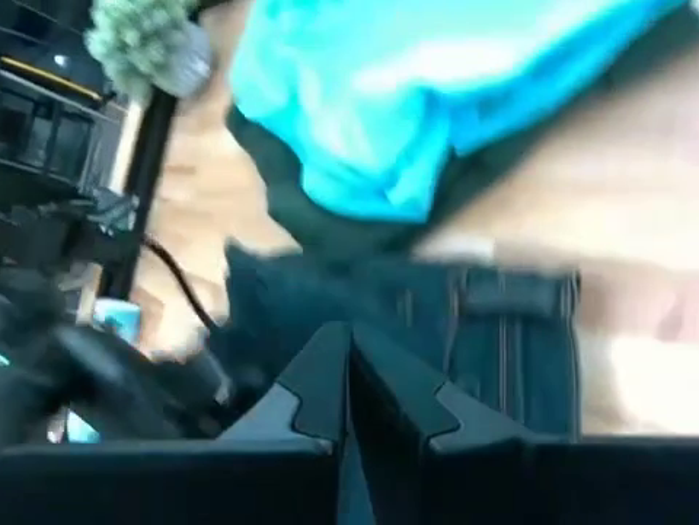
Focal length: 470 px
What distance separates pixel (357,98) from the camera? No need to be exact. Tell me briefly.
Close to 31 centimeters.
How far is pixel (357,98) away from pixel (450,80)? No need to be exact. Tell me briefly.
~7 centimeters
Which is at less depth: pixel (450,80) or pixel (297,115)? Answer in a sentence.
The closer one is pixel (450,80).
